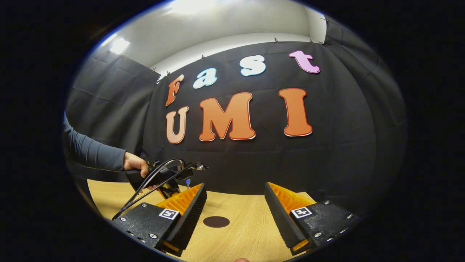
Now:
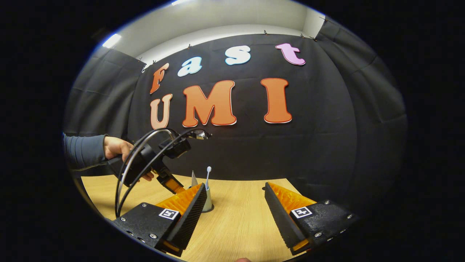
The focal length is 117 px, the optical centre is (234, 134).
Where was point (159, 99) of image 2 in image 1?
[175, 112]
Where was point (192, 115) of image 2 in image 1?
[209, 128]
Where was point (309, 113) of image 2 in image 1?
[329, 123]
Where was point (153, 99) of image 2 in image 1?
[169, 111]
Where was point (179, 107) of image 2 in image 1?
[196, 120]
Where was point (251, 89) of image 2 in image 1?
[269, 101]
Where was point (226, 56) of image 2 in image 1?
[241, 67]
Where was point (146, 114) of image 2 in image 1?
[162, 127]
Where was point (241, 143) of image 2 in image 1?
[261, 157]
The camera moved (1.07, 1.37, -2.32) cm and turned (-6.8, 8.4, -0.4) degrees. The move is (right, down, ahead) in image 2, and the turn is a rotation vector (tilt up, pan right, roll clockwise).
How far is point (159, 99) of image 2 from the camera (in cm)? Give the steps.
In image 1: (175, 112)
Lens distortion: too large to triangulate
Estimated depth ≈ 81.8 cm
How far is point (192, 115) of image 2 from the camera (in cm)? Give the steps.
In image 1: (209, 128)
Lens distortion: too large to triangulate
Estimated depth ≈ 71.4 cm
